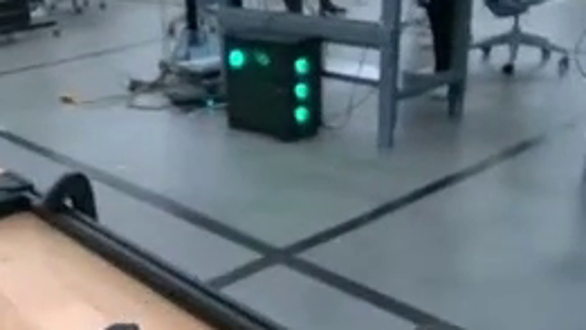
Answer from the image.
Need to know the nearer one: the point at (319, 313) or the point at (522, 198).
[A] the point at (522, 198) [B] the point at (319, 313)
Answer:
B
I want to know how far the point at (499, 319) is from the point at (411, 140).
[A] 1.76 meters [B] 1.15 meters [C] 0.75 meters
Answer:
A
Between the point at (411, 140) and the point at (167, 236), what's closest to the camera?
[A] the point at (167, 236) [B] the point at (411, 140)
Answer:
A
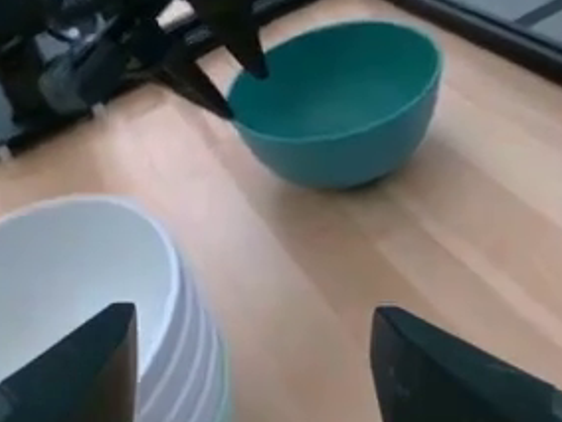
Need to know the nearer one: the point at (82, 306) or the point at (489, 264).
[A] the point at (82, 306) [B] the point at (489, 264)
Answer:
A
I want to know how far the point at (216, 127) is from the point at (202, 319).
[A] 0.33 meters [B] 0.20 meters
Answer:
A
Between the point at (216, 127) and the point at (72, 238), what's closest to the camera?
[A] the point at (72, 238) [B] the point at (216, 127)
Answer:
A
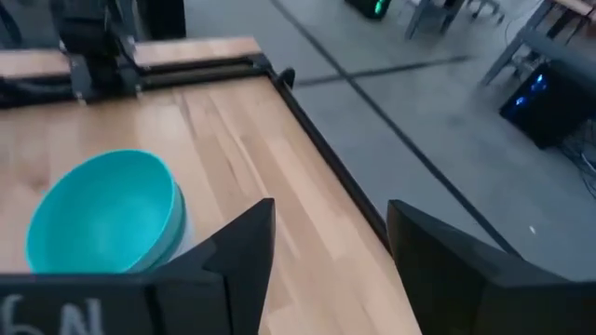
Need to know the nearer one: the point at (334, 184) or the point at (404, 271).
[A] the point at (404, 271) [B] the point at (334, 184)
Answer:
A
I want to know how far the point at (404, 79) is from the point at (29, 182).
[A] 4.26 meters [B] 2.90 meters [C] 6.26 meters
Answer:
B
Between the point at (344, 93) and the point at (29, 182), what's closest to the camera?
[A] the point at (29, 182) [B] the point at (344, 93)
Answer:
A
